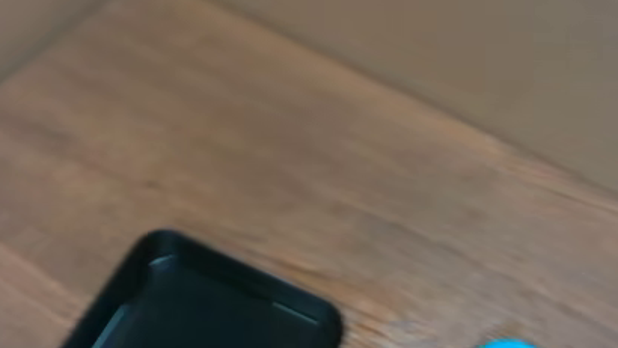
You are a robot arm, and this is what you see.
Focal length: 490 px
How far away from the viewer does the spot at pixel (x=558, y=20) sit in millimetres? -> 442 millimeters
Along the viewing direction, how far away is the spot at pixel (x=136, y=256) in millimetres? -> 404 millimeters
What's the depth to the spot at pixel (x=42, y=109) in millimetres? -> 518 millimeters
distance from camera to the spot at pixel (x=297, y=139) in millimetres? -> 529 millimeters
